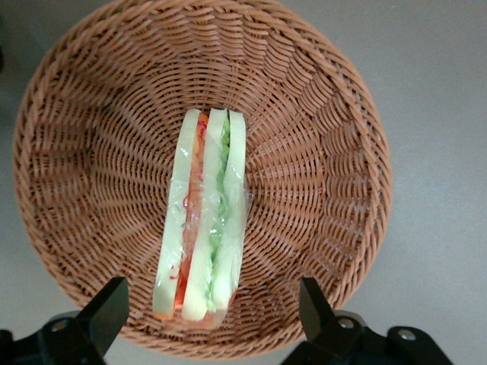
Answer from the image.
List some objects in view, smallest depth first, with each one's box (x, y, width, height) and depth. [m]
wrapped sandwich: [152, 109, 95, 220], 0.171 m
brown wicker basket: [14, 0, 377, 359], 0.263 m

